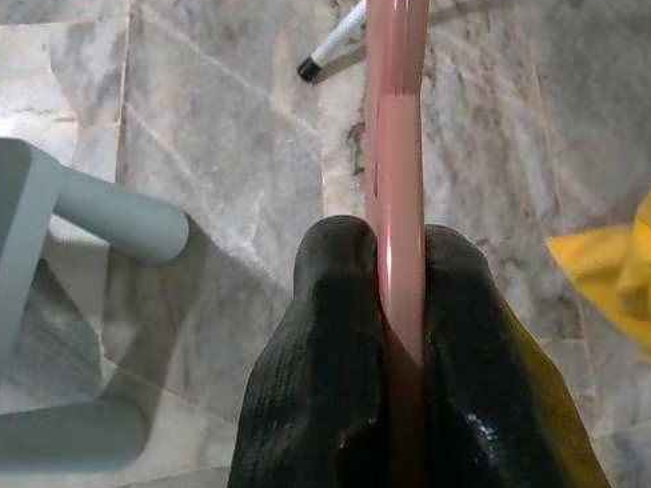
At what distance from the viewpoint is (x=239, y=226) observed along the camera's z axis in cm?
79.5

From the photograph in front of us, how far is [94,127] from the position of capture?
0.88m

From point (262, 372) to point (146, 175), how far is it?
32.58 inches

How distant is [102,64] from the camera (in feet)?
2.96

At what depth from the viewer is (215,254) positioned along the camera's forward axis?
0.79 meters

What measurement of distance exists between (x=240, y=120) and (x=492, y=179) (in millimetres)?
394

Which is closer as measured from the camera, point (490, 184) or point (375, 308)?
point (375, 308)

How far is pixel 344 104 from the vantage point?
0.81 meters

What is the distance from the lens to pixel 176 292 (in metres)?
0.79

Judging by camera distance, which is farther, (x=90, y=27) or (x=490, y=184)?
(x=90, y=27)

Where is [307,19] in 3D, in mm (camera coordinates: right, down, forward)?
(-30, -369, 859)

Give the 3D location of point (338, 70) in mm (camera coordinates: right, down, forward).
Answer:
(19, -274, 827)

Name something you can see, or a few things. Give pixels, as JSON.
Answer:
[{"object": "pink hanger", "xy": [399, 120]}]

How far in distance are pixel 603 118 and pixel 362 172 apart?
1.176ft

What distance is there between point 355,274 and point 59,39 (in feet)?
3.42

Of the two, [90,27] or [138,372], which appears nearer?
[138,372]

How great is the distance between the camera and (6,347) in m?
0.52

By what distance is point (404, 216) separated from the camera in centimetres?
7.4
